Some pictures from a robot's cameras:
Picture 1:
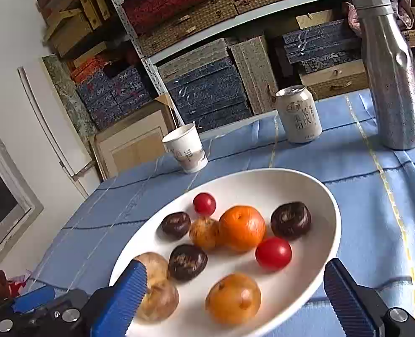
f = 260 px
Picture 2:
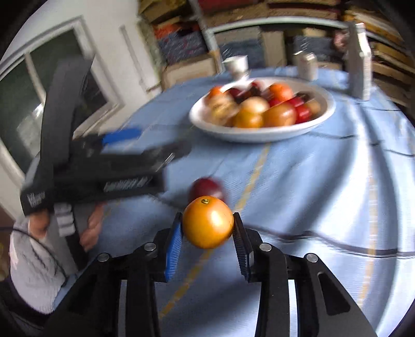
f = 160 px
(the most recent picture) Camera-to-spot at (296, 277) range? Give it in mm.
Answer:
approx. 62 mm
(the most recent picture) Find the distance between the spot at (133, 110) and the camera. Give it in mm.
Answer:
approx. 1301 mm
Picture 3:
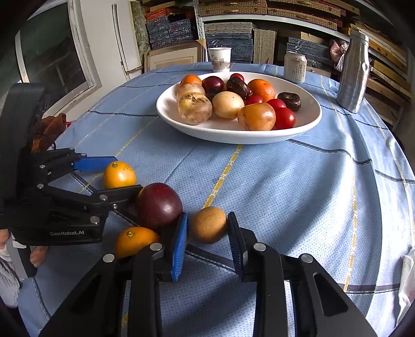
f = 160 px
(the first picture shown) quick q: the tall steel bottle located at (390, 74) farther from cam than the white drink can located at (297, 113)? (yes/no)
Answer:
no
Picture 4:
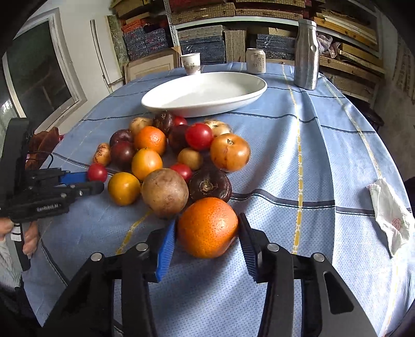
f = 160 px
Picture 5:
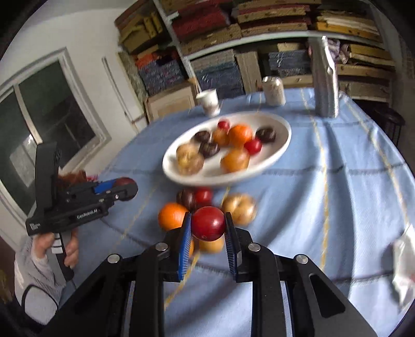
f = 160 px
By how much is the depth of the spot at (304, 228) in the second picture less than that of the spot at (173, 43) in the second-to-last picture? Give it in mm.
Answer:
913 mm
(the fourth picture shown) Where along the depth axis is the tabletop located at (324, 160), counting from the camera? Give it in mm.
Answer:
approx. 157 mm
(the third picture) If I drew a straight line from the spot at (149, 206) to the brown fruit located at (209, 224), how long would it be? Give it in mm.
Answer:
approx. 44 mm
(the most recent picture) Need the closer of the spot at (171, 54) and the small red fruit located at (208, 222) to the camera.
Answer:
the small red fruit located at (208, 222)
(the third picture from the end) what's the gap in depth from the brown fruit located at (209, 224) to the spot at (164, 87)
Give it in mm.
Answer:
approx. 270 mm
